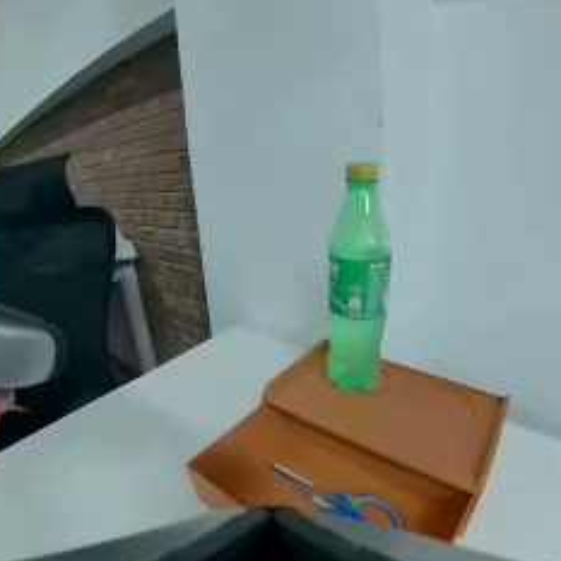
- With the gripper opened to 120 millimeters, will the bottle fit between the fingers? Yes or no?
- yes
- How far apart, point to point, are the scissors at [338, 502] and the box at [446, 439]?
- 122 millimeters
